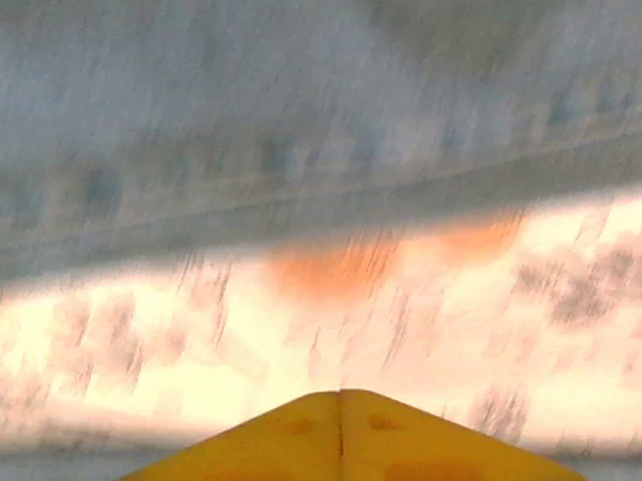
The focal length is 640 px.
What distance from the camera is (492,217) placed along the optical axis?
17.4 cm

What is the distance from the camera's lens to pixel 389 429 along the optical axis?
3.16 inches

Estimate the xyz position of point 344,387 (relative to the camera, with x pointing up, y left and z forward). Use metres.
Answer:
(-0.043, -0.007, 0.190)

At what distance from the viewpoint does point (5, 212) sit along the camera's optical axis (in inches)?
6.65

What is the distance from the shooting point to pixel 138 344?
18.1 cm

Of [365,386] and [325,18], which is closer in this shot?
[325,18]

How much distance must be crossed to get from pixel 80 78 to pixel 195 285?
6.3 cm

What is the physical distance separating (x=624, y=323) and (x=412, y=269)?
66 mm

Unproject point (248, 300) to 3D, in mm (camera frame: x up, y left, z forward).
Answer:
(-16, 20, 179)

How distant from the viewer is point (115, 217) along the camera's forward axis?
0.170 meters

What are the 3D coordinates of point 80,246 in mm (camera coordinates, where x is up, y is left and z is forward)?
(-2, 65, 172)

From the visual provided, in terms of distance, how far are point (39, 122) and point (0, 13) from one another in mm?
28

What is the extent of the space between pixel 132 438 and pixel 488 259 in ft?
0.376

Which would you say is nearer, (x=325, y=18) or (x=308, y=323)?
(x=325, y=18)

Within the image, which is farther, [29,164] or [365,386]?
[365,386]

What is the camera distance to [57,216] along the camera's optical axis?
170mm

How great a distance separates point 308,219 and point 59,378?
84mm

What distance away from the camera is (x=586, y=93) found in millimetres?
166

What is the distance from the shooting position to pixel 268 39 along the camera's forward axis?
6.24 inches

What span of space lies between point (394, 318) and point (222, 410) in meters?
0.056

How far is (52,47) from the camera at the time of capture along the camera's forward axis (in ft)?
0.516
